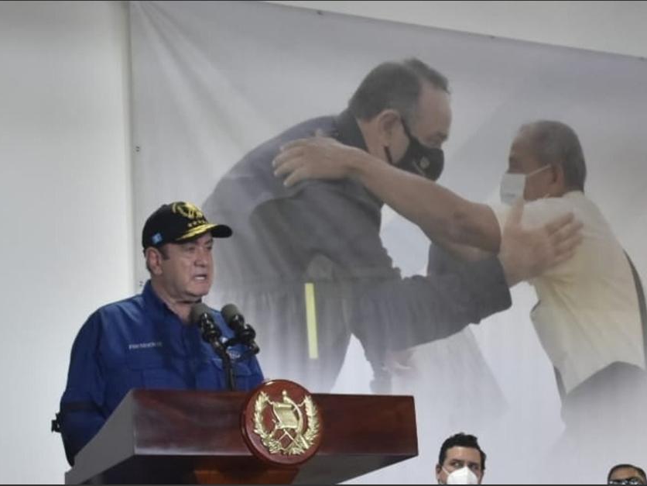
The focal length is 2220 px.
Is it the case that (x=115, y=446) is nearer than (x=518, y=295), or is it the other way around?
(x=115, y=446)

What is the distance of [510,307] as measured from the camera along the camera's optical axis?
651cm

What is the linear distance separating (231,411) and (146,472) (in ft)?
0.55

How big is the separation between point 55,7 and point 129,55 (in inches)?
9.6

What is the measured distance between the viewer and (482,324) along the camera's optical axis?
6426 mm

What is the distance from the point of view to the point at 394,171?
21.4 feet

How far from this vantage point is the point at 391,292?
247 inches

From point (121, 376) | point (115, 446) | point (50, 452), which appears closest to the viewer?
point (115, 446)

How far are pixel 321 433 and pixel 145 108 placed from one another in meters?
2.82

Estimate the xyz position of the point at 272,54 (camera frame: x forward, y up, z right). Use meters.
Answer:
(6.41, 0.54, -0.15)

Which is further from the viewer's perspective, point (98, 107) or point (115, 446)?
point (98, 107)

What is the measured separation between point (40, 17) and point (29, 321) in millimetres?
959

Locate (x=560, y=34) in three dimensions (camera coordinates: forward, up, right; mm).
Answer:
(7167, 673, 767)

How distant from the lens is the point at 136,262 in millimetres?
5823

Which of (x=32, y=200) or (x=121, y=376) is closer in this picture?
(x=121, y=376)

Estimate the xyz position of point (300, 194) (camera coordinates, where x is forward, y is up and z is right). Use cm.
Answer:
(626, 14, -6)

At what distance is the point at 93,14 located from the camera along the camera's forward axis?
6170 millimetres

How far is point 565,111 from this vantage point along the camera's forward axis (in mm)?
6894

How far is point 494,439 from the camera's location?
623 centimetres

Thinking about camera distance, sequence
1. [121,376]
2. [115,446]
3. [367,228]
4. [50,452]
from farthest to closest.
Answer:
[367,228] → [50,452] → [121,376] → [115,446]

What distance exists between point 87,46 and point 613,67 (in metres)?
1.84

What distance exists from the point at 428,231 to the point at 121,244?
40.9 inches

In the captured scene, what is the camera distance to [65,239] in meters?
5.76
